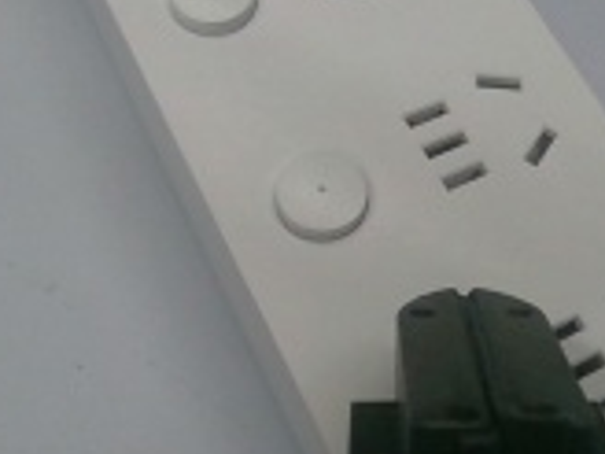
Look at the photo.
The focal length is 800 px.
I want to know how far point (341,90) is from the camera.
It's about 13.3 cm away.
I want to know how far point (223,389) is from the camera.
It's about 14.4 cm away.
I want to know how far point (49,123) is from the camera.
It's about 16.7 cm away.
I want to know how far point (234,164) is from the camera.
It's about 12.7 cm away.
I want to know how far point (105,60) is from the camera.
It's about 17.4 cm away.
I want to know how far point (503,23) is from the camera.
It's about 14.0 cm away.
